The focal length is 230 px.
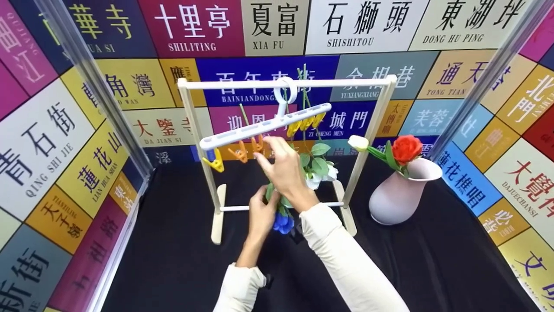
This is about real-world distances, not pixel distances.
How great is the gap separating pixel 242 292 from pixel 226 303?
0.034 meters

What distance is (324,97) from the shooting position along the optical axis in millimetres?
781

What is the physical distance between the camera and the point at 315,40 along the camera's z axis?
0.627m

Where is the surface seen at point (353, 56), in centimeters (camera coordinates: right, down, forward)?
(24.4, -30.6, 67.7)

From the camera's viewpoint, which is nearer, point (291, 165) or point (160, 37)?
point (291, 165)

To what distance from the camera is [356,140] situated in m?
0.537

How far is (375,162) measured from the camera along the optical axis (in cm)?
66.2

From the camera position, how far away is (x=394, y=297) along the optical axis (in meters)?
0.340

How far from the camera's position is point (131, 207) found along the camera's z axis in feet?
2.786

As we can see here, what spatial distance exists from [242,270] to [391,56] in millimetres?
720

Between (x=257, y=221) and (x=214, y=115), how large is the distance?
1.531 ft

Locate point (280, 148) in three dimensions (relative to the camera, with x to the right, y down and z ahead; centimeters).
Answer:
(1.7, -2.2, 44.6)

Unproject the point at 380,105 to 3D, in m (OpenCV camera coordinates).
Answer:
(0.242, -0.120, 0.506)

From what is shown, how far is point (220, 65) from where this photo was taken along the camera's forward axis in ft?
2.187

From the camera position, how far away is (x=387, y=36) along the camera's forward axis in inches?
25.10

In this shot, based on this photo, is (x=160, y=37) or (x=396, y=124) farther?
(x=396, y=124)

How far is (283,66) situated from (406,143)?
401 mm

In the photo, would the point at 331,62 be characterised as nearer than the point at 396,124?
Yes

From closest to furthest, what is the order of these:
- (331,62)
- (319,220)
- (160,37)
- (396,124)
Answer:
(319,220) → (160,37) → (331,62) → (396,124)

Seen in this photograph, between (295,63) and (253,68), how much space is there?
0.405 feet

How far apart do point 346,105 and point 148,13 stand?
64.6 centimetres

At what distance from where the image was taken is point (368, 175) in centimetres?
69.5

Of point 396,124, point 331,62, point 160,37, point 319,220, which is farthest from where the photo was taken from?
point 396,124
